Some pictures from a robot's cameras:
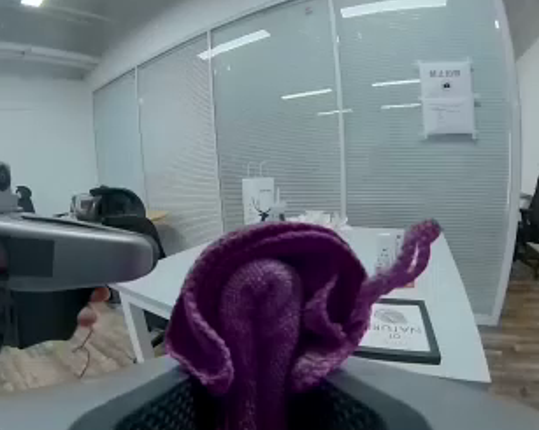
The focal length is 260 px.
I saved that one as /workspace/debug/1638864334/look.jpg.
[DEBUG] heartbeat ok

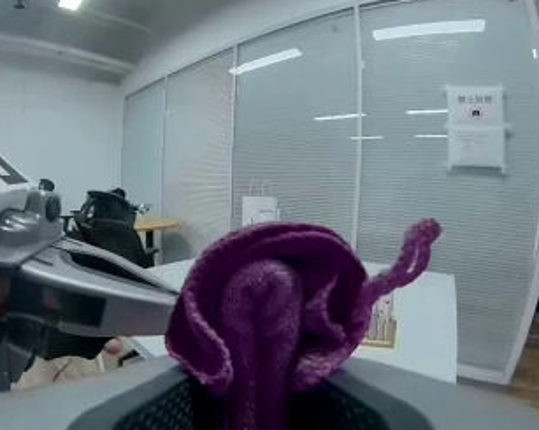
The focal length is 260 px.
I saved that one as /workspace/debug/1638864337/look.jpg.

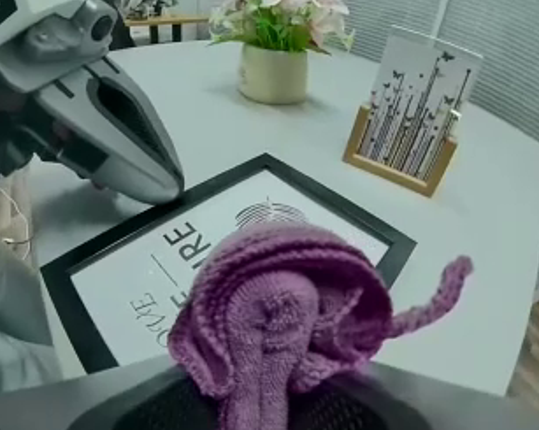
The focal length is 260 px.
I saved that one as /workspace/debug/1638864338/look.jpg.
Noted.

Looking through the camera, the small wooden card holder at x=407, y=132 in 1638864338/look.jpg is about 0.25 m away.
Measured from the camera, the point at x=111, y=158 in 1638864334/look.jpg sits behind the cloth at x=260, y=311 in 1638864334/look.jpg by 3.07 m.
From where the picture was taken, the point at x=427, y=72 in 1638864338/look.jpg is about 0.22 m away.
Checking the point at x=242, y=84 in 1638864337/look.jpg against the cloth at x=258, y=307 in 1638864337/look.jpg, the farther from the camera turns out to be the point at x=242, y=84 in 1638864337/look.jpg.
